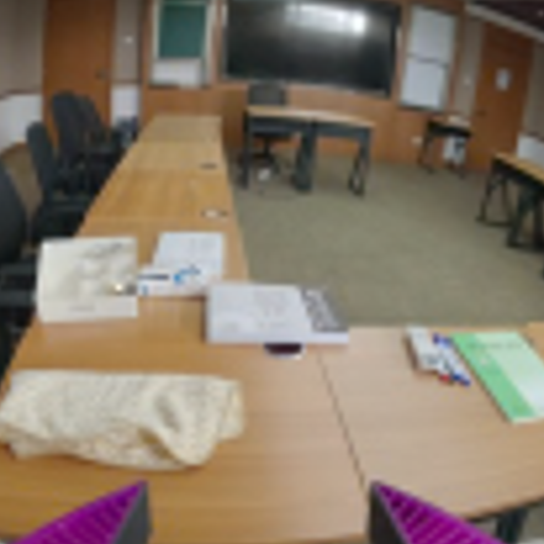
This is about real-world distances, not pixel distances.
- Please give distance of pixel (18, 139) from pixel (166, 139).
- 3.97 metres.
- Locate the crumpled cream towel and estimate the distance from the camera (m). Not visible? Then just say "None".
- (118, 409), 0.65 metres
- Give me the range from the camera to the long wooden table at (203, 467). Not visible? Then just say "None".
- 0.61 metres.
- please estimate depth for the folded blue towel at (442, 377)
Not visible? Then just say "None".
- None
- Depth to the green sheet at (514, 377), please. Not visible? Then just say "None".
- 0.86 metres.
